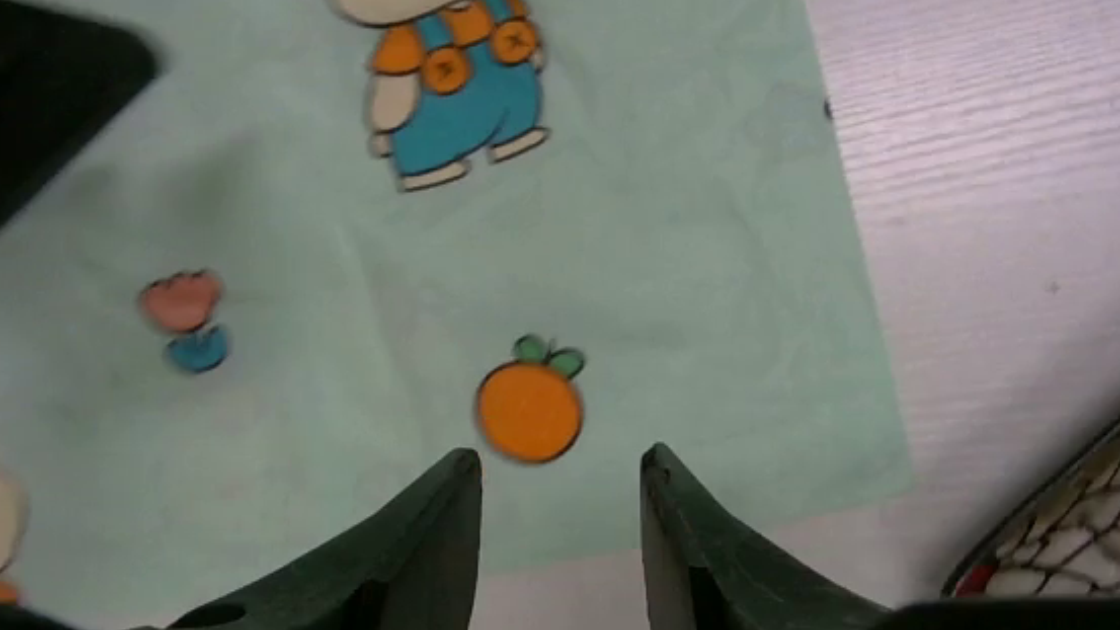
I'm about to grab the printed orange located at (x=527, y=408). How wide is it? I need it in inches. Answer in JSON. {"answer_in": 1.3}
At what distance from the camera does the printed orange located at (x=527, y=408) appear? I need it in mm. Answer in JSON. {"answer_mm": 255}
